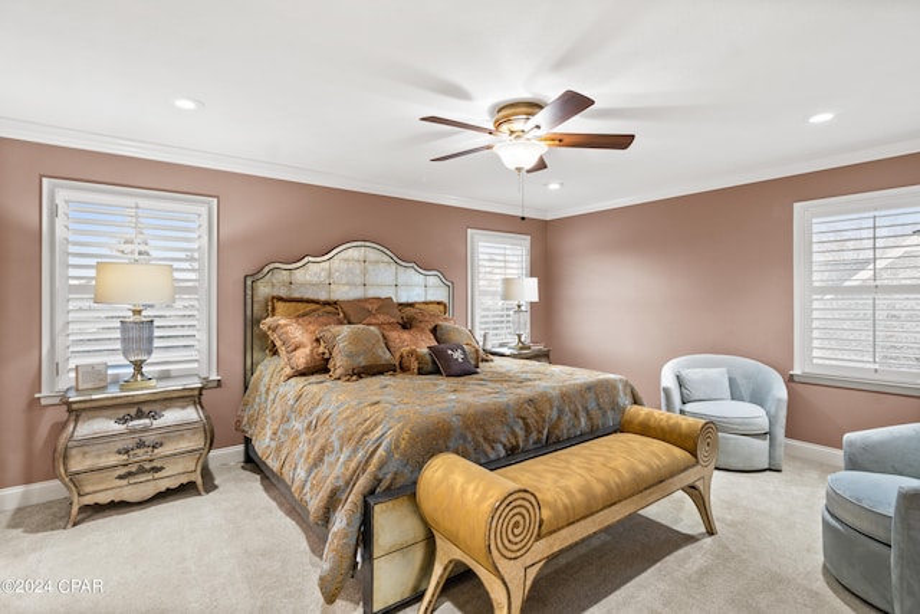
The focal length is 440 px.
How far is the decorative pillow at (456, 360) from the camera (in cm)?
332.0
